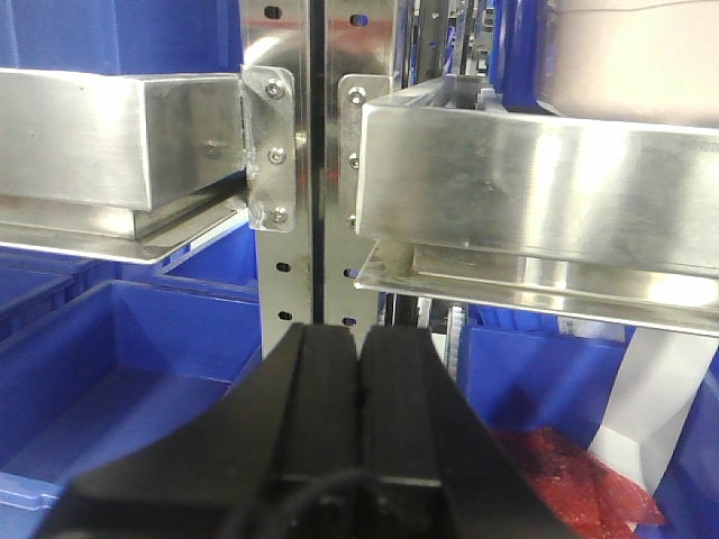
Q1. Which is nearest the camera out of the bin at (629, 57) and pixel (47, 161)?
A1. Pixel (47, 161).

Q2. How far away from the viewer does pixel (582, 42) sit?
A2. Approximately 47.4 cm.

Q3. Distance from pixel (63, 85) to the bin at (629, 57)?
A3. Approximately 42.9 cm.

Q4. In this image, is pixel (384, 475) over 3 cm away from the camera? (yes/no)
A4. Yes.

